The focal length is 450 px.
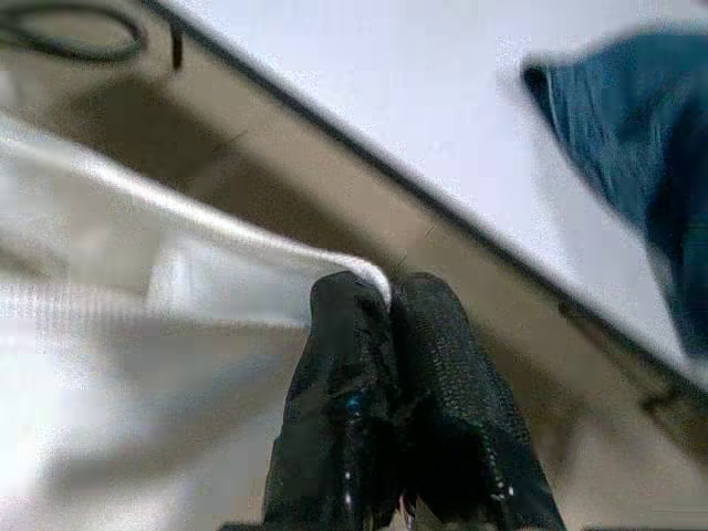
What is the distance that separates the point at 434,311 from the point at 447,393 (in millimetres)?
18

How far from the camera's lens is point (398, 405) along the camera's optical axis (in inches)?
2.48

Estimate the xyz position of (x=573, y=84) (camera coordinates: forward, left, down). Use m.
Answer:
(0.309, -0.160, -0.125)

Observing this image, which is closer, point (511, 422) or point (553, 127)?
point (511, 422)

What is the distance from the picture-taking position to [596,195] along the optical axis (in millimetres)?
268

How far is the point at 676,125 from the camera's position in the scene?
27.5 cm

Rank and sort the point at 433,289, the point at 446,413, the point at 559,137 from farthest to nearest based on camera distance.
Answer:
the point at 559,137 → the point at 433,289 → the point at 446,413

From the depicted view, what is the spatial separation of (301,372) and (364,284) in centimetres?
2.3

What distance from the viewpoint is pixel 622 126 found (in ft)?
0.962

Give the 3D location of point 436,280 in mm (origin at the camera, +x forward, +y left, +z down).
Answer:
(86, -17, 4)

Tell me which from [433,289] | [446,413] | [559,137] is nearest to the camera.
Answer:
[446,413]

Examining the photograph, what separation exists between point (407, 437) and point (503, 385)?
0.016 m

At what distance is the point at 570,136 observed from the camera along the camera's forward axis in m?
0.292

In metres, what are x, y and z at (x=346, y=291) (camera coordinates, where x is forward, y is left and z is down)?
(0.079, 0.000, 0.006)

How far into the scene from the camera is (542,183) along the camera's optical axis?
0.851ft

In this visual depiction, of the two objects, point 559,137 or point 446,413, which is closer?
point 446,413

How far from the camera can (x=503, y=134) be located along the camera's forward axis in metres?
0.272

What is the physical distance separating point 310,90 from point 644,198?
21.9cm

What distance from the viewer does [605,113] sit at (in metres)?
0.297

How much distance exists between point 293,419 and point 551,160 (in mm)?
266

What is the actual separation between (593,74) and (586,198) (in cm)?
11.5

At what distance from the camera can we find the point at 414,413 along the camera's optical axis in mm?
61
